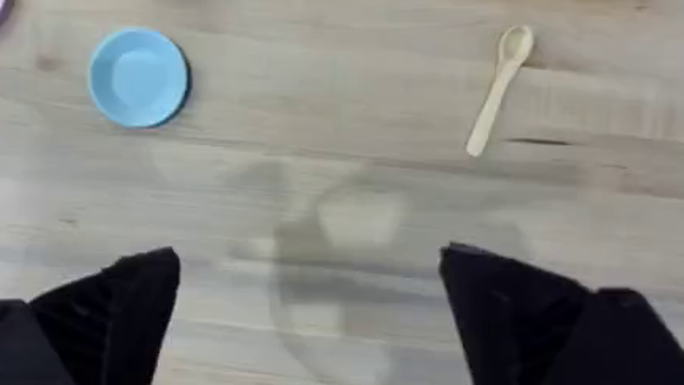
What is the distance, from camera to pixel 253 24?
469mm

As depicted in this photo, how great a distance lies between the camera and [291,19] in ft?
1.542

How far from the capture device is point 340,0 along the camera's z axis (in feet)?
1.549

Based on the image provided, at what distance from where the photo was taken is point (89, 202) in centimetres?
46.2

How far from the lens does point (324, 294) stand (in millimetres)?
471

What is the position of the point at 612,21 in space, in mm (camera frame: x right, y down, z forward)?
(214, -136, 482)

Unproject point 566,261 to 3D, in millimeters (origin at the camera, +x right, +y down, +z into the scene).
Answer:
(181, 56, 480)

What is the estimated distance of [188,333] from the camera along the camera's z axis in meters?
0.466

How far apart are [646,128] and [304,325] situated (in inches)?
12.55

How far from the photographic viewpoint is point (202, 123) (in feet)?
1.531

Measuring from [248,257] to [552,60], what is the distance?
291 mm

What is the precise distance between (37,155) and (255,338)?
0.234 metres

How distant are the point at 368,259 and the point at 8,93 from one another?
324mm

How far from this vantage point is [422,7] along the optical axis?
47.5 centimetres

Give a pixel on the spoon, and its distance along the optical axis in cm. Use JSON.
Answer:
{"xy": [498, 89], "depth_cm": 47.4}
